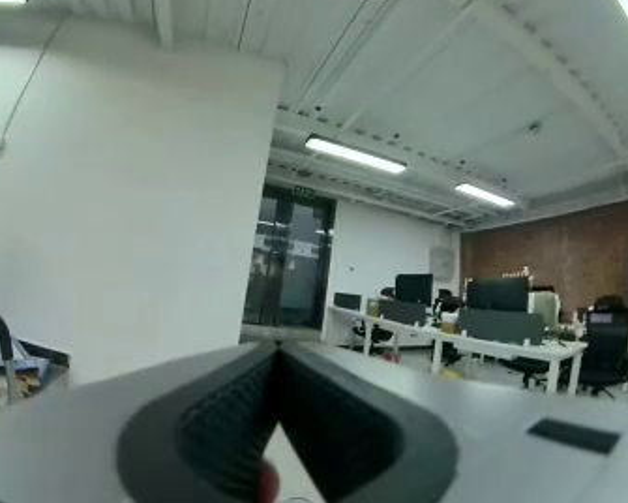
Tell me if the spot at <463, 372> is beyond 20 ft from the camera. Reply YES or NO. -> NO
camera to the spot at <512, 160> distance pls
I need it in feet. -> Approximately 10.6 ft
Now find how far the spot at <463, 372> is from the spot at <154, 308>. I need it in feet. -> Approximately 9.1 ft
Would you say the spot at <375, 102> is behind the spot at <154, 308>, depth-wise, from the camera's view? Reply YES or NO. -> YES
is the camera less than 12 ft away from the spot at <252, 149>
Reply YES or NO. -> YES
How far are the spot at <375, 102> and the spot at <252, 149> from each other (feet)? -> Approximately 4.3 ft
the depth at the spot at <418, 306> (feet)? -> Approximately 9.6 ft
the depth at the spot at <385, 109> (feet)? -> Approximately 8.5 ft
